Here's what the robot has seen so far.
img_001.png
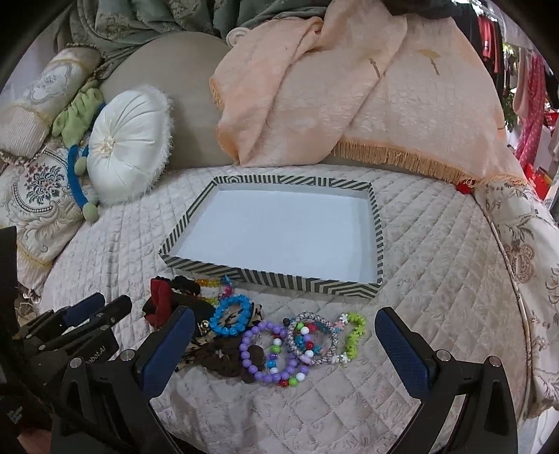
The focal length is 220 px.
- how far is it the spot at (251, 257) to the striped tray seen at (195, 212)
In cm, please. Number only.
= 15.9
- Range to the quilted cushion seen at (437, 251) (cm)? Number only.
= 29.3
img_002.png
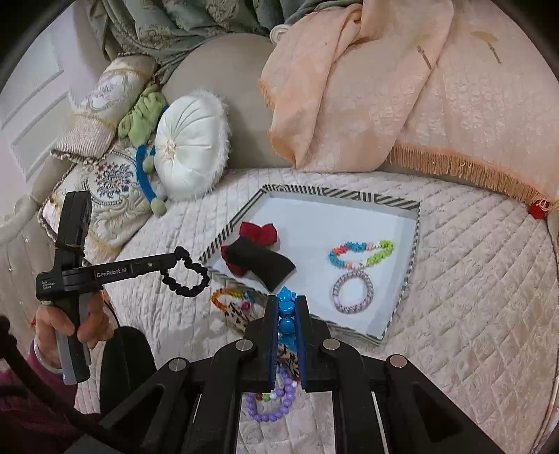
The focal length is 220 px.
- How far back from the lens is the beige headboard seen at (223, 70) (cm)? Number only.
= 47.7
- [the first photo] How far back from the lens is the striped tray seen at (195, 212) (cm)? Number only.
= 38.9
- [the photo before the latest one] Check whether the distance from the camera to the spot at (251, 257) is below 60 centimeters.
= Yes
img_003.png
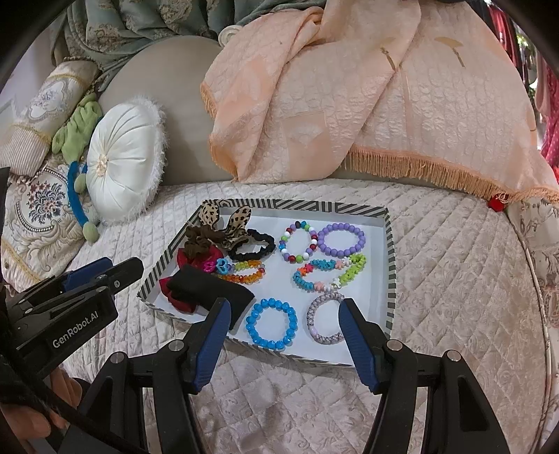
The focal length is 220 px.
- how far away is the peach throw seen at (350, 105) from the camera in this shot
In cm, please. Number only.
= 29.8
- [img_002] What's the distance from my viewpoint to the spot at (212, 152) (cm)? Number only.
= 55.4
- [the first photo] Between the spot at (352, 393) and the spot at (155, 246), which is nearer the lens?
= spot at (352, 393)
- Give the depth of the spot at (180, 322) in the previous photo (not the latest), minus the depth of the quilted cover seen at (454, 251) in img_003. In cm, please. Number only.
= 8.5
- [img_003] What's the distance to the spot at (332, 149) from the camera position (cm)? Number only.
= 36.3
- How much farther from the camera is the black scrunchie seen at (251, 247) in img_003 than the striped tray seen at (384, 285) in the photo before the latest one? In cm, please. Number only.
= 7.1
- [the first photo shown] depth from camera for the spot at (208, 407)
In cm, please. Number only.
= 18.8
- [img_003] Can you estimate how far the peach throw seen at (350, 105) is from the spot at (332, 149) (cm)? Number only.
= 9.4
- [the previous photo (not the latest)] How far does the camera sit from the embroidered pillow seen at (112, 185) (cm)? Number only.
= 63.9
